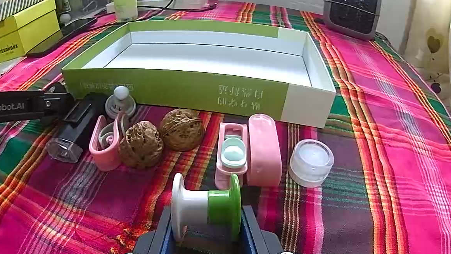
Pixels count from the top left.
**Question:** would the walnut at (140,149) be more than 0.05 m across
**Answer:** No

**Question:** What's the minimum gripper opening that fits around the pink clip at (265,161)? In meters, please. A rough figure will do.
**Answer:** 0.02

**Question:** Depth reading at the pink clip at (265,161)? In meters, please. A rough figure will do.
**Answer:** 0.13

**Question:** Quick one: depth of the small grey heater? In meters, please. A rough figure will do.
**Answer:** 0.33

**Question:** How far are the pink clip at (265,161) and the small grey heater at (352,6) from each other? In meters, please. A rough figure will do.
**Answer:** 0.43

